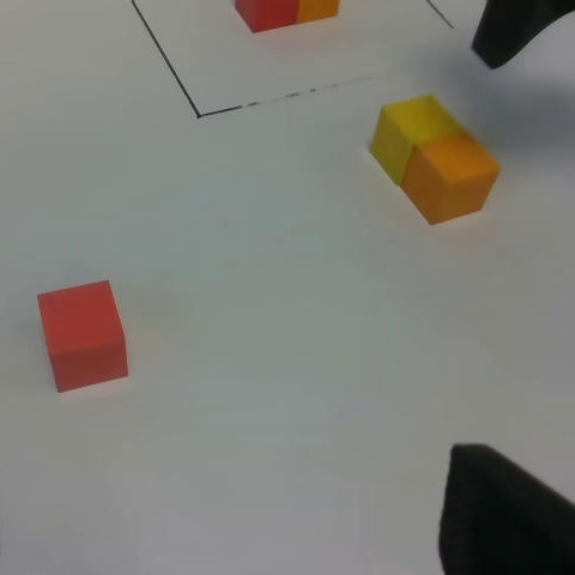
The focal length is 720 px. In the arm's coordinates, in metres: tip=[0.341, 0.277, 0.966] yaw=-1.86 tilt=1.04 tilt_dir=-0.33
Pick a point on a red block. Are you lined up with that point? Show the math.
Red block: at (80, 316)
Going straight down, the gripper lands: below the image
Error right in the image ≈ -0.053 m
Error up in the image ≈ 0.169 m
Image right, in the arm's axes = (cos(yaw), sin(yaw)) = (cos(-1.86), sin(-1.86)) = (-0.285, -0.958)
Image up, in the arm's axes = (-sin(yaw), cos(yaw)) = (0.958, -0.285)
Move = error right · image right + error up · image up = -0.053 · (-0.285, -0.958) + 0.169 · (0.958, -0.285) = (0.177, 0.003) m
Goal = tip + move = (0.341, 0.277) + (0.177, 0.003) = (0.518, 0.280) m
Distance to move = √(0.177² + 0.003²) = 0.177 m
Lined up (within 0.02 m)? 0.177 ≥ 0.02, so no
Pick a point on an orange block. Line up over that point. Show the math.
Orange block: at (451, 176)
Going straight down, the gripper lands: below the image
Error right in the image ≈ 0.166 m
Error up in the image ≈ 0.276 m
Image right, in the arm's axes = (cos(yaw), sin(yaw)) = (cos(-1.86), sin(-1.86)) = (-0.285, -0.958)
Image up, in the arm's axes = (-sin(yaw), cos(yaw)) = (0.958, -0.285)
Move = error right · image right + error up · image up = 0.166 · (-0.285, -0.958) + 0.276 · (0.958, -0.285) = (0.217, -0.238) m
Goal = tip + move = (0.341, 0.277) + (0.217, -0.238) = (0.558, 0.039) m
Distance to move = √(0.217² + (-0.238)²) = 0.322 m
Lined up before the move (within 0.02 m)? 0.322 ≥ 0.02, so no
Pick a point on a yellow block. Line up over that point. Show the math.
Yellow block: at (412, 122)
Going straight down, the gripper lands: below the image
Error right in the image ≈ 0.151 m
Error up in the image ≈ 0.326 m
Image right, in the arm's axes = (cos(yaw), sin(yaw)) = (cos(-1.86), sin(-1.86)) = (-0.285, -0.958)
Image up, in the arm's axes = (-sin(yaw), cos(yaw)) = (0.958, -0.285)
Move = error right · image right + error up · image up = 0.151 · (-0.285, -0.958) + 0.326 · (0.958, -0.285) = (0.269, -0.238) m
Goal = tip + move = (0.341, 0.277) + (0.269, -0.238) = (0.610, 0.039) m
Distance to move = √(0.269² + (-0.238)²) = 0.359 m
Lined up before the move (within 0.02 m)? 0.359 ≥ 0.02, so no
